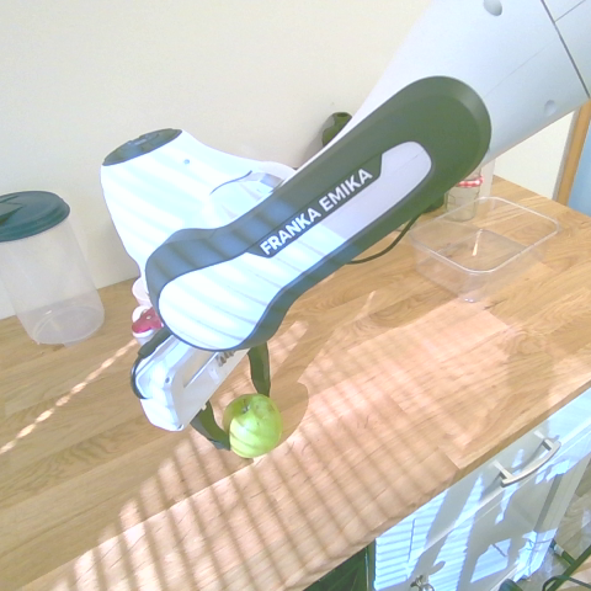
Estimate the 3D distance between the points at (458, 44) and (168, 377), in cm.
35.9
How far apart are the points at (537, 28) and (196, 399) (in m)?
0.421
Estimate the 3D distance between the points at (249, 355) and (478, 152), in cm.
40.7
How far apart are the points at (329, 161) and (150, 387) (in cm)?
28.9
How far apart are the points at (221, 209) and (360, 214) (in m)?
0.121
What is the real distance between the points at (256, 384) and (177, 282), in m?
0.335
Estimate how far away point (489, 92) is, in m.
0.259
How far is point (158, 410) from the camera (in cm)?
45.3
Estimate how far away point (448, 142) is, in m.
0.257
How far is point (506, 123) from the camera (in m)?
0.270
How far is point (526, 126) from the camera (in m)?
0.280
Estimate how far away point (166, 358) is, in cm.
44.8
